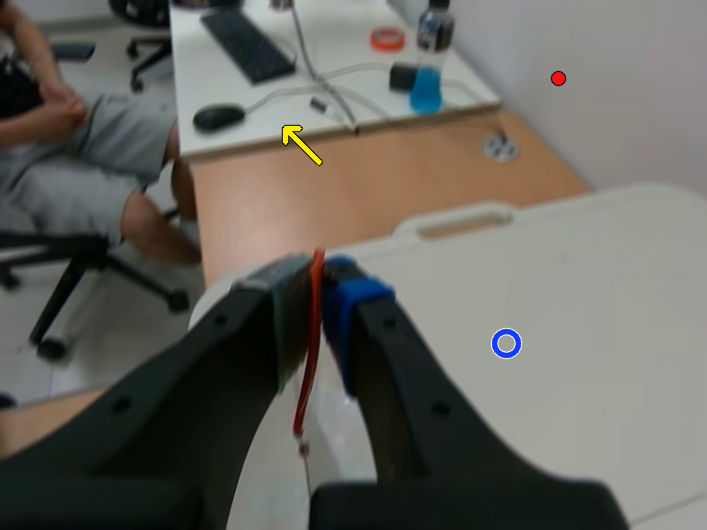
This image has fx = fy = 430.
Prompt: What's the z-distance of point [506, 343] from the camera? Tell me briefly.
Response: Somewhere near 14.0 inches.

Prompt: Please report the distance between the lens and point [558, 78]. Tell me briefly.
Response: I'd say 31.4 inches.

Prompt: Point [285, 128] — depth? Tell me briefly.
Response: Approximately 34.3 inches.

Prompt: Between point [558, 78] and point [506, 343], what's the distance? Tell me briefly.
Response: Approximately 25.6 inches.

